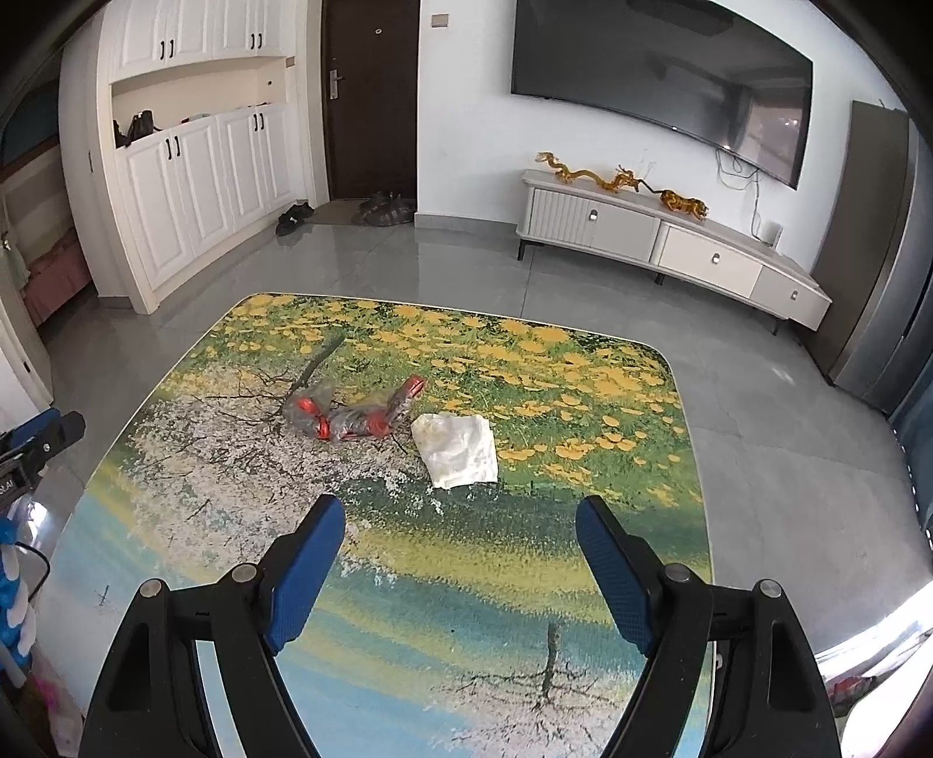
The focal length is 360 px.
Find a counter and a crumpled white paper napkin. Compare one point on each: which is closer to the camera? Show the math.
Counter: at (613, 409), depth ≈ 32.7 cm
Crumpled white paper napkin: at (458, 451), depth ≈ 27.4 cm
Compare the depths: 27.4 < 32.7
Answer: crumpled white paper napkin
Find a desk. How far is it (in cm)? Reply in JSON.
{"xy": [175, 502], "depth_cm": 23.4}
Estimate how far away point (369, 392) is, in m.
0.333
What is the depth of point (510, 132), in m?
1.376
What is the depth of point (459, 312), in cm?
43.2
